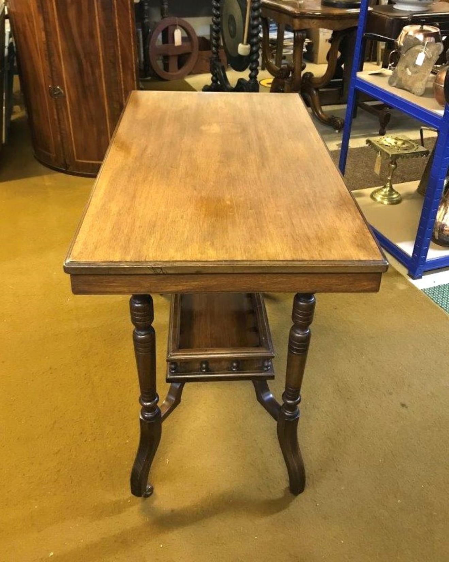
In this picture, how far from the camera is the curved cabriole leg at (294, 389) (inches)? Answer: Roughly 67.3 inches
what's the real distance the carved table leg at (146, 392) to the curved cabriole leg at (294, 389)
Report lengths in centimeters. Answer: Roughly 31.8 centimeters
